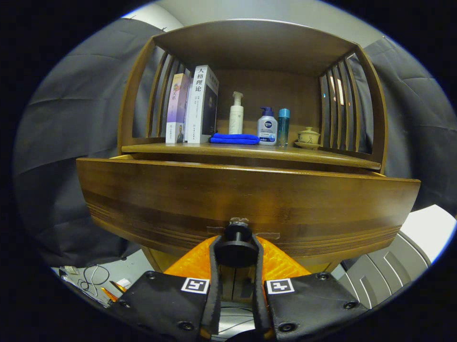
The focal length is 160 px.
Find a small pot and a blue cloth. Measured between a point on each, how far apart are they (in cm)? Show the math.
Small pot: at (307, 136), depth ≈ 46.8 cm
Blue cloth: at (244, 139), depth ≈ 42.6 cm
Gap in the image plane ≈ 21.4 cm
Depth gap = 46.8 − 42.6 = 4.2 cm
Straight-line distance = √(gap in the image plane² + depth gap²) = √(21.4² + 4.2²) = 21.8 cm
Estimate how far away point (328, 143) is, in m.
0.482
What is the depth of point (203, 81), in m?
0.341
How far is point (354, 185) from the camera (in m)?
0.135
